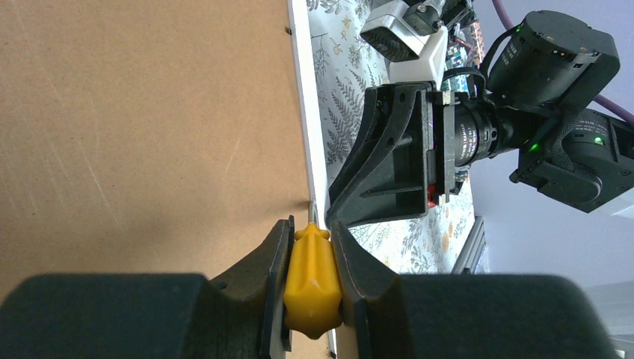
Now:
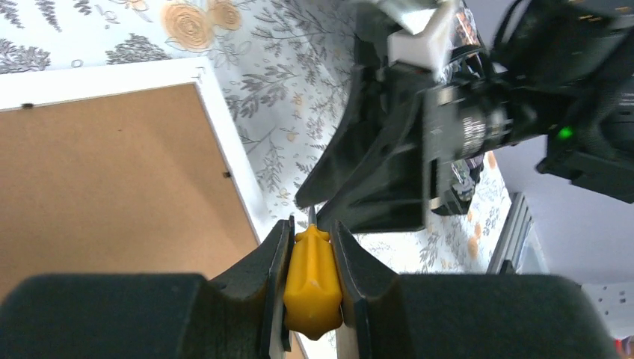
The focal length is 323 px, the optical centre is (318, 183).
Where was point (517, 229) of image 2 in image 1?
[475, 249]
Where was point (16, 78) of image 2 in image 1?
out of view
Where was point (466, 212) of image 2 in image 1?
[457, 193]
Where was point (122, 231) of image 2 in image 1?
[199, 17]
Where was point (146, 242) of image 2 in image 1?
[217, 45]
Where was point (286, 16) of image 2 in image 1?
out of view
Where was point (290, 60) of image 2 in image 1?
out of view
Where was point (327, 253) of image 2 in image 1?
moved
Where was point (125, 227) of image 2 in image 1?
[203, 16]
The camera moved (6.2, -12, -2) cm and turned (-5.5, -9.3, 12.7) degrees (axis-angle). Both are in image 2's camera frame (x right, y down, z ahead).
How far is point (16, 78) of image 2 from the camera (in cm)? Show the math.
In image 1: out of view, so can't triangulate
Depth by eye ≈ 17.2 cm
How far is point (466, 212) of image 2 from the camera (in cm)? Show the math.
In image 1: (457, 193)
Lens distortion: small
With the camera's turn undone = (457, 193) rotated by (5.5, 9.3, -12.7) degrees = (520, 122)
Shift in y = 122 - 212 = -90 px
Pixels from centre = 122 - 183 = -61 px
Depth = (focal length * move down - pixels from centre * move ahead) / shift = (323 * (-12) - (-61) * (-2)) / (-90) = (-3876 - 122) / (-90) = -3998 / (-90) = 44.4 cm
